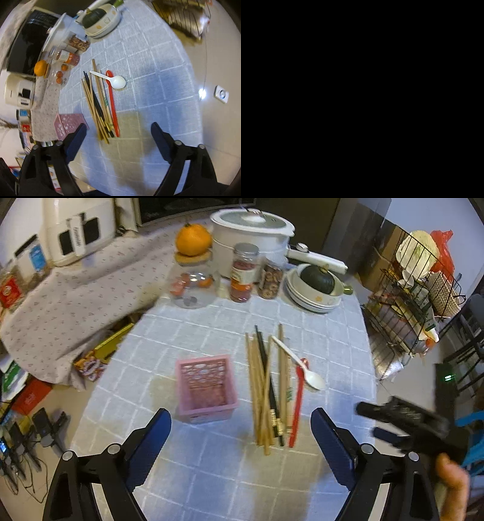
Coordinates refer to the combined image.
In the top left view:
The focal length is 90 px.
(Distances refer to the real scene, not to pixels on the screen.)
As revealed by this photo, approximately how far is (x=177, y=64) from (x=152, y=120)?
0.463ft

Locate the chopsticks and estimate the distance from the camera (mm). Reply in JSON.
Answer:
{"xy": [103, 103], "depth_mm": 269}

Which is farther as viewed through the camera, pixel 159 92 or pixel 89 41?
pixel 89 41

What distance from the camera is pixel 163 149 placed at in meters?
0.074

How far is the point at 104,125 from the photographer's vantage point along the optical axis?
0.262m

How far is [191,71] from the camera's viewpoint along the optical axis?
150mm

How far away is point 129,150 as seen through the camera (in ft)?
0.707

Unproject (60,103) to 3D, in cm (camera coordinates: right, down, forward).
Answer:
(-33.5, 2.5, 45.4)

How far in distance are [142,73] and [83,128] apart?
181mm

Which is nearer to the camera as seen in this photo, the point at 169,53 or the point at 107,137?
the point at 169,53

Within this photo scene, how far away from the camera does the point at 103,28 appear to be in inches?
9.95

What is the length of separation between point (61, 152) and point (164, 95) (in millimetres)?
202

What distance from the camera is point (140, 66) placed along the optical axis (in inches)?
8.64

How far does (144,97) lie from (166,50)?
13.2 centimetres

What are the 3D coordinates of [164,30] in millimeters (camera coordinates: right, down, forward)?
(127, -193, 180)

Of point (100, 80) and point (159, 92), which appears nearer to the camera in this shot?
point (159, 92)

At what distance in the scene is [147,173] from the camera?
17.9 centimetres

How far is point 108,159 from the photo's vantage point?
0.819 feet
